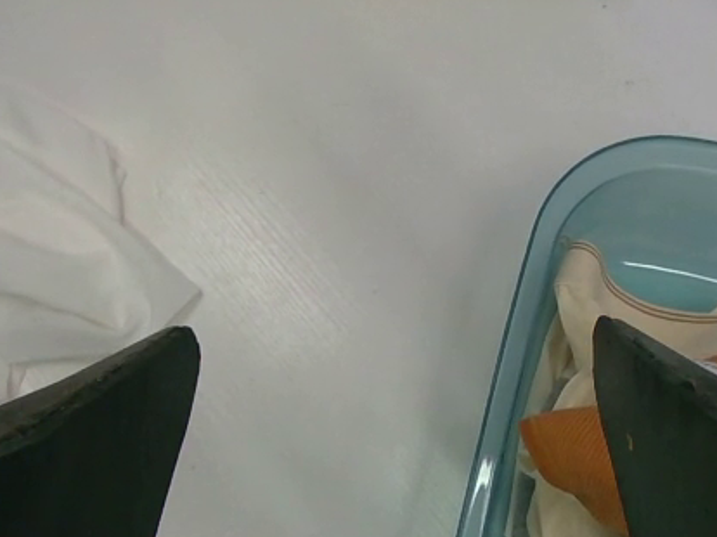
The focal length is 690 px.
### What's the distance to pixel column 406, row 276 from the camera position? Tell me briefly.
Somewhere near 0.386 m.

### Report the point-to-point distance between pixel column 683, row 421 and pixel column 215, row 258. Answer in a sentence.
The distance is about 0.316 m.

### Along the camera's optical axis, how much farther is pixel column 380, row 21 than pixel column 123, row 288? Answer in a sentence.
It's 0.062 m deeper.

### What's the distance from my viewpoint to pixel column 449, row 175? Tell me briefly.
Looks like 0.405 m.

